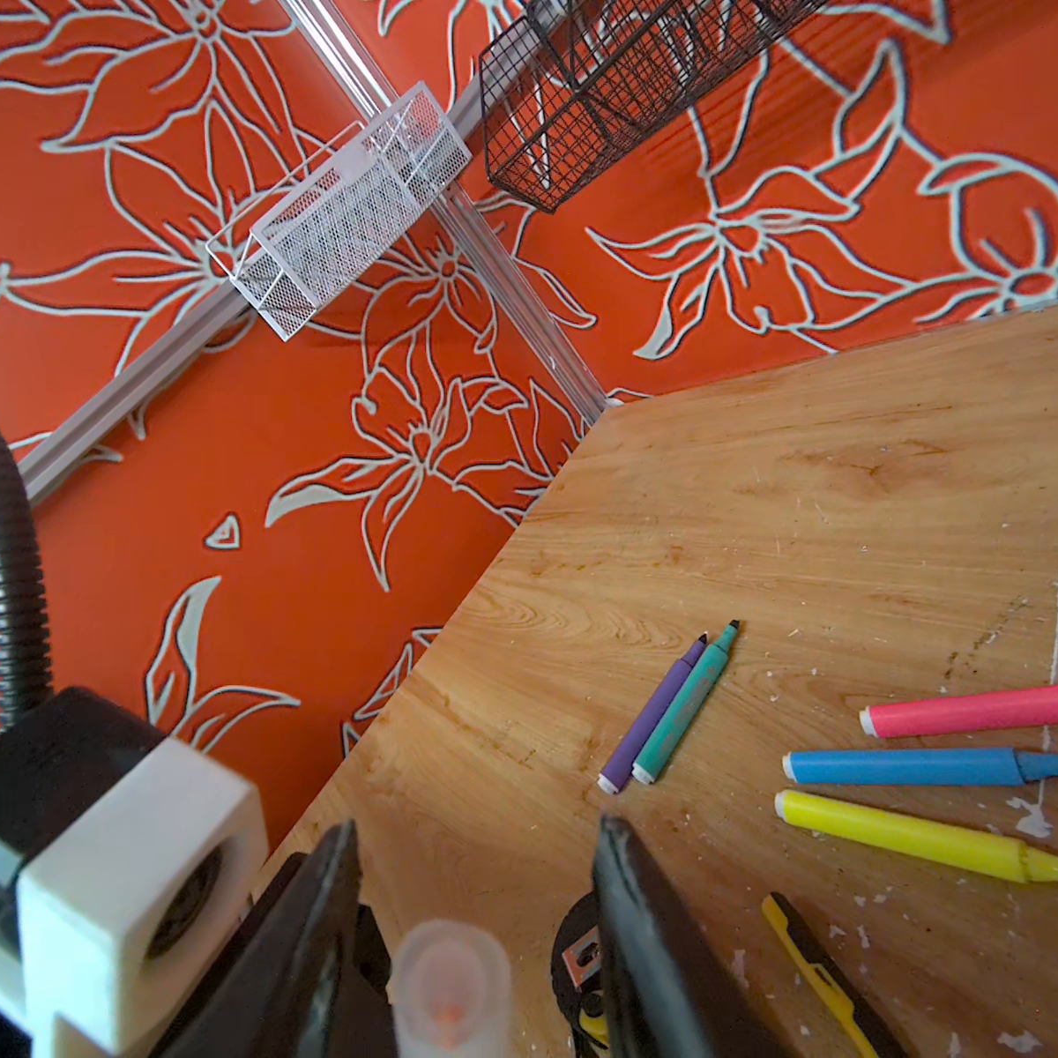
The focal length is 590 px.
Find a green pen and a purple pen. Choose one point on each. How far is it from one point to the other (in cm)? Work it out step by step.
Green pen: at (682, 711), depth: about 38.9 cm
Purple pen: at (617, 769), depth: about 39.2 cm
Offset across the image: about 5.6 cm
Depth offset = 39.2 - 38.9 = 0.3 cm
Total distance = sqrt(offset across the image^2 + depth offset^2) = sqrt(5.6^2 + 0.3^2) = 5.6 cm
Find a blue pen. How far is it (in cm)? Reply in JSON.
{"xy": [864, 765], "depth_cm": 29.2}
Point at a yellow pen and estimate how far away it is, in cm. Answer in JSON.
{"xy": [958, 846], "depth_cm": 24.7}
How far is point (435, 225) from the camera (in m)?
0.79
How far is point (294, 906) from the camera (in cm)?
7.4
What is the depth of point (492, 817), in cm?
45.7
